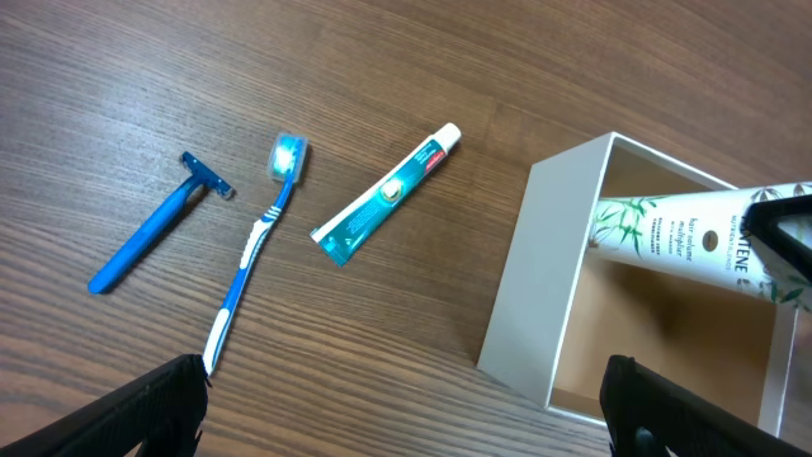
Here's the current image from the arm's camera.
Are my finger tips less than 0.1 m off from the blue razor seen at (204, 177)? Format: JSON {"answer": false}
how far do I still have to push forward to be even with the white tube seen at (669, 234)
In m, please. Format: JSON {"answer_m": 0.152}
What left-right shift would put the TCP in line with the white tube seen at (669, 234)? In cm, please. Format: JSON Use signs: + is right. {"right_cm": 16.0}
